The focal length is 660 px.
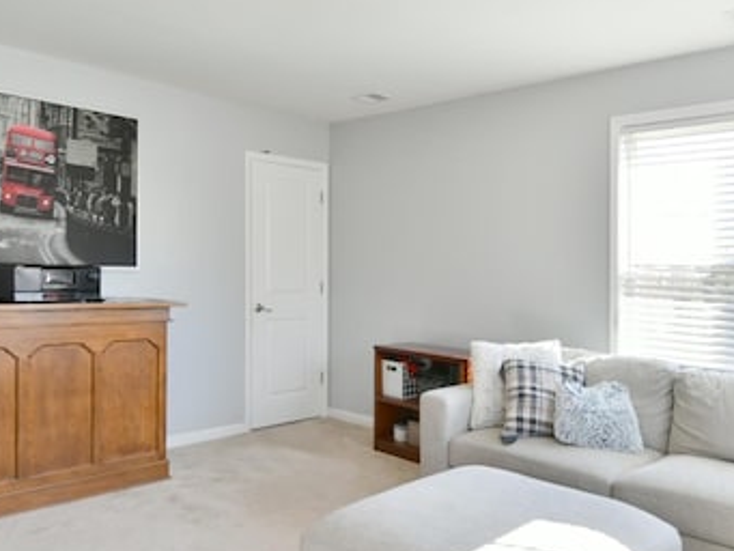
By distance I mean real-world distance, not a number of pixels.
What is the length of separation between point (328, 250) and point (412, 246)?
37.2 inches

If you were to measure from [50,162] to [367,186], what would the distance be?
2.20 m

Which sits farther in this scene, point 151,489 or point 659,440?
point 151,489

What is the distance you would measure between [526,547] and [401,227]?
11.6 ft

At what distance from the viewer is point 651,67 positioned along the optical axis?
12.1 ft

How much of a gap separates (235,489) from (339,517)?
1925 millimetres

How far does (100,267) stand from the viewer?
4299 mm

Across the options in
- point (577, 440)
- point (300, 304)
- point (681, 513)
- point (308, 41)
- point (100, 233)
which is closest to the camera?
point (681, 513)

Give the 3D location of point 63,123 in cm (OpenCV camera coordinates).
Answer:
(-181, -91, 436)

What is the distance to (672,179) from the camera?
3.59m

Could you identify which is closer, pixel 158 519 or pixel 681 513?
pixel 681 513

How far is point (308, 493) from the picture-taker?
3747 mm

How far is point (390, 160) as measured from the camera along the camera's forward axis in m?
5.23

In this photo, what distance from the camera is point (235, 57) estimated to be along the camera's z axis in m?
4.04

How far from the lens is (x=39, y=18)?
3.60m

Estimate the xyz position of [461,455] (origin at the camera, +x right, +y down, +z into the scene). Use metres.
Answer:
(0.48, 0.91, 3.24)

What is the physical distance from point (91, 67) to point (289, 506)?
117 inches

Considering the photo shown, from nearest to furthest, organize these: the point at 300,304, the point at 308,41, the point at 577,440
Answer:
1. the point at 577,440
2. the point at 308,41
3. the point at 300,304

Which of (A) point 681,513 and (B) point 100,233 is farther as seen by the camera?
(B) point 100,233

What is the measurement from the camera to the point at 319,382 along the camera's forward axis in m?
5.66

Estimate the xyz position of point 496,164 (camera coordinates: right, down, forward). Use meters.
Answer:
(0.90, -0.75, 4.48)

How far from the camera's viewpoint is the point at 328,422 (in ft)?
18.0

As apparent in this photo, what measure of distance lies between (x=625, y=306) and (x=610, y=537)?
6.93ft
